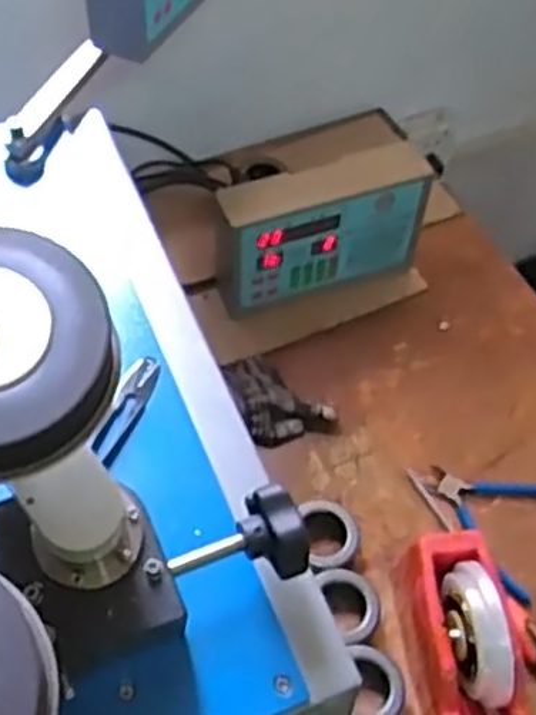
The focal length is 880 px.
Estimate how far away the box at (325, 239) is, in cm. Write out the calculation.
Edge pixels: (217, 255), (428, 199)
True size: about 24.3 cm
Apparent size = sqrt((428 - 217)^2 + (255 - 199)^2) = 218 px
Depth = focal length * true size / apparent size = 880 * 24.3 / 218 = 98.1 cm
